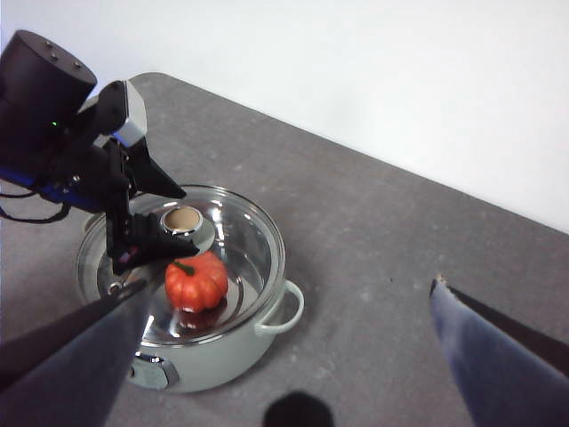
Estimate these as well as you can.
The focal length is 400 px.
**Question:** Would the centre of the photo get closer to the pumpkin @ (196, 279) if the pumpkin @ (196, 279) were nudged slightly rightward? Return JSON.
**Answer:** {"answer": "yes"}

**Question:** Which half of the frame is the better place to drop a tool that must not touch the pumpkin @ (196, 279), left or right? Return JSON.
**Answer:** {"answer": "right"}

